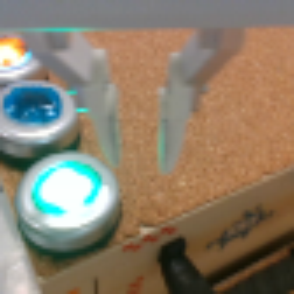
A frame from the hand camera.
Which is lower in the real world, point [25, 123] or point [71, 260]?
point [71, 260]
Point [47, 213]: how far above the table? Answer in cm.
3.7
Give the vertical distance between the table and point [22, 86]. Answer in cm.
4.5
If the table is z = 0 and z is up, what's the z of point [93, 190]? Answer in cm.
3.8
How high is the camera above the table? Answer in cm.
24.9
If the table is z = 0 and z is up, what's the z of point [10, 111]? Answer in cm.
4.4
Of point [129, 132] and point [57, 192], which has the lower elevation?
point [129, 132]
